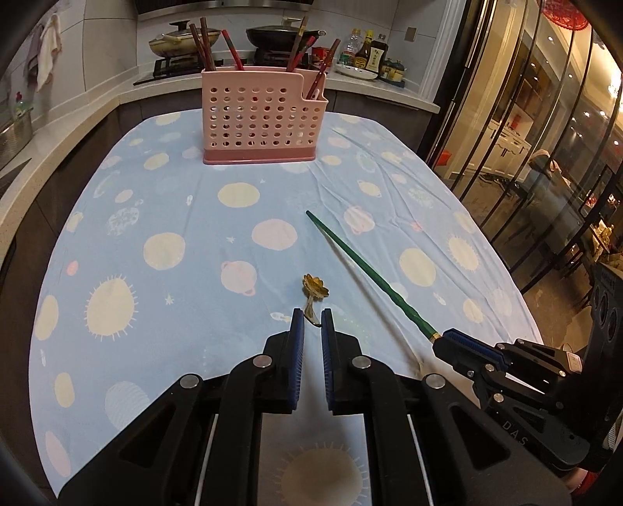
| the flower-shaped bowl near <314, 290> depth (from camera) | 0.217 meters |
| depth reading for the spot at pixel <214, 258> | 0.225 meters |
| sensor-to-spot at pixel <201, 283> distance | 0.204 meters |
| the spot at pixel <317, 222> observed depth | 0.280 meters |
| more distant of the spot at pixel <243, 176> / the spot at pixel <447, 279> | the spot at pixel <243, 176> |
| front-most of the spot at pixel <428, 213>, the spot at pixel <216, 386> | the spot at pixel <216, 386> |
